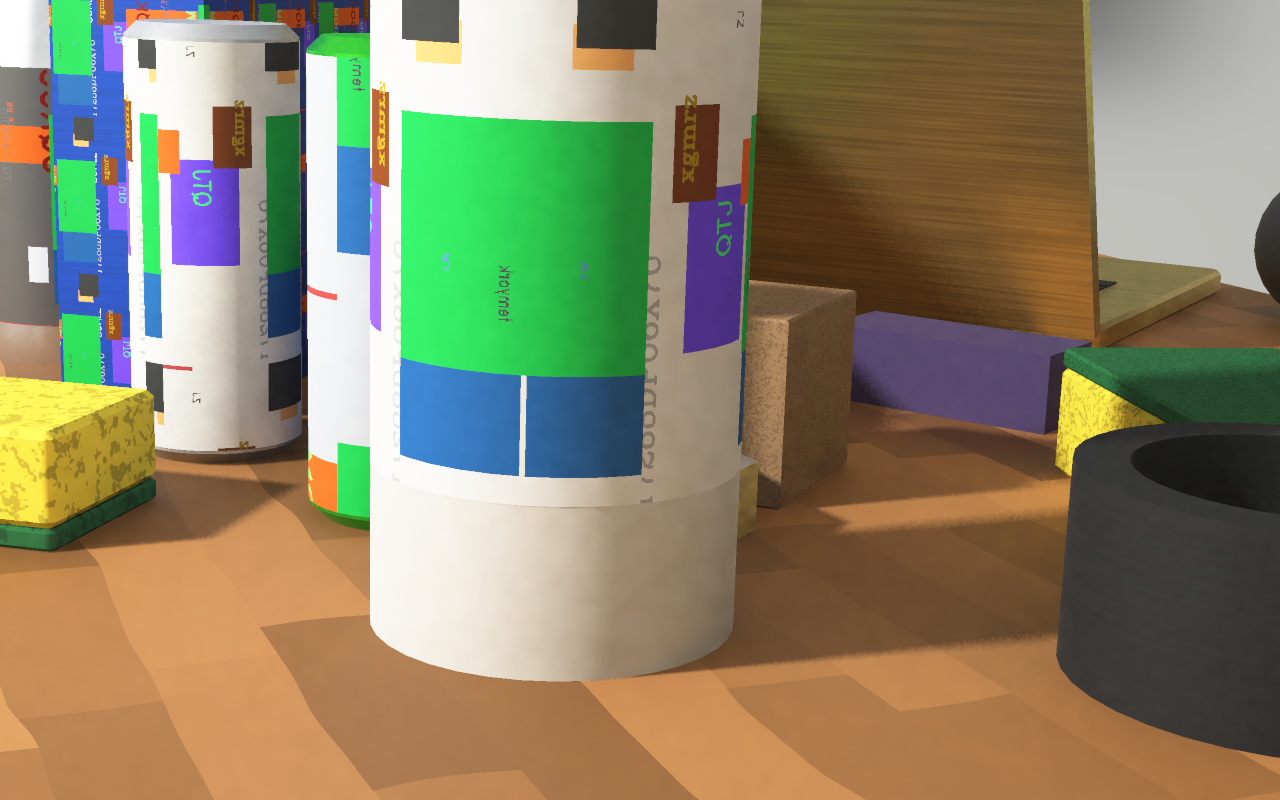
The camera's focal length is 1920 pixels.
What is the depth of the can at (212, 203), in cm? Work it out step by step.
Actual size ≈ 13.4 cm
Edge pixels: (211, 20), (215, 462)
Apparent size = √((215 - 211)² + (462 - 20)²) = 442 px
Distance from the camera = focal length · actual size / apparent size = 1920 · 13.4 / 442 = 58.2 cm
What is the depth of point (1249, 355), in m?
0.61
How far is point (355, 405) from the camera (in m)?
0.52
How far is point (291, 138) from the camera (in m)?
0.59
